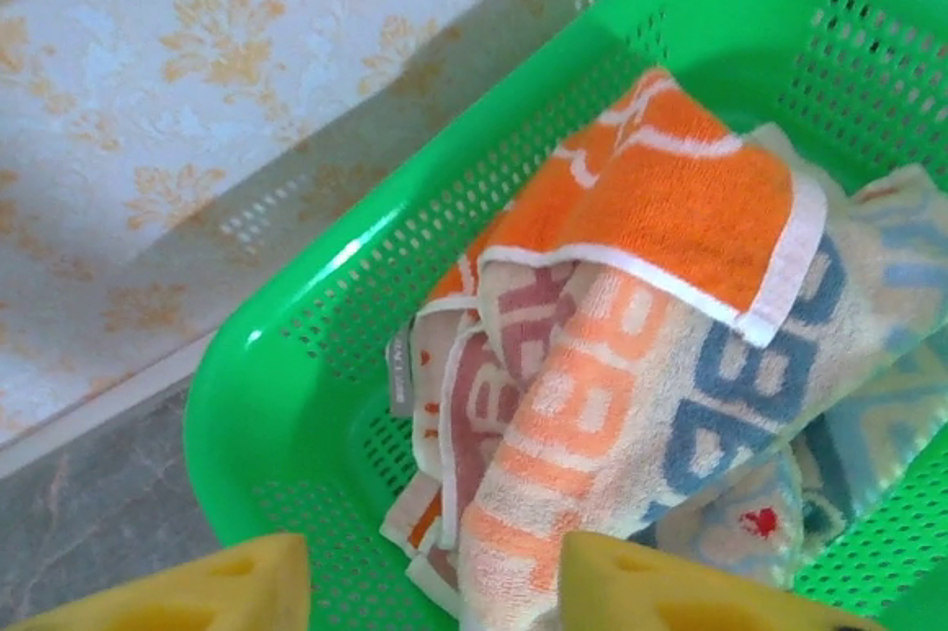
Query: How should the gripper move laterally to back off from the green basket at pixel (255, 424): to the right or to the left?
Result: Right
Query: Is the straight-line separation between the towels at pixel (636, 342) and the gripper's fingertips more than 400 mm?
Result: No
